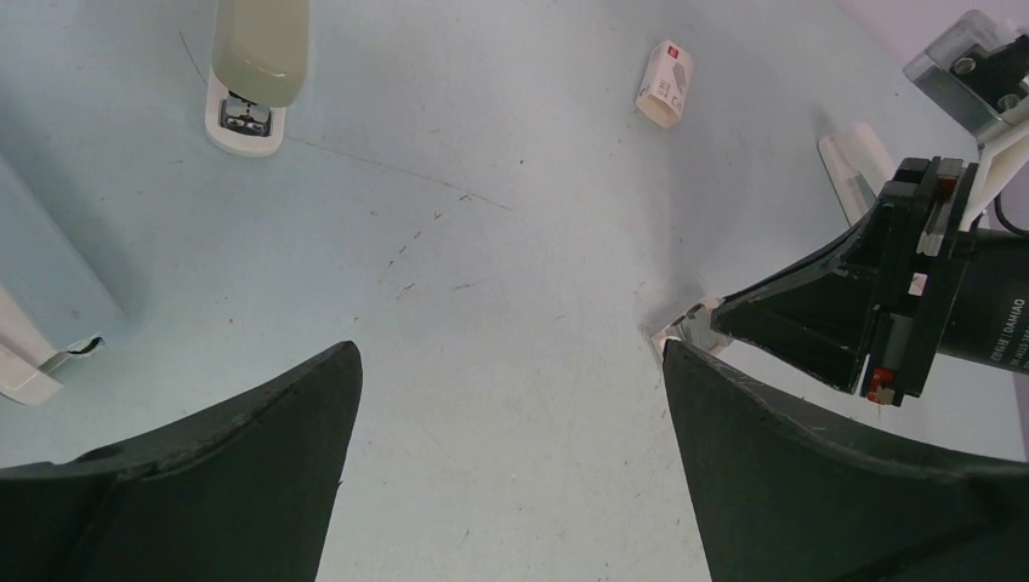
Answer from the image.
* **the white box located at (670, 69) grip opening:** 1.3 in.
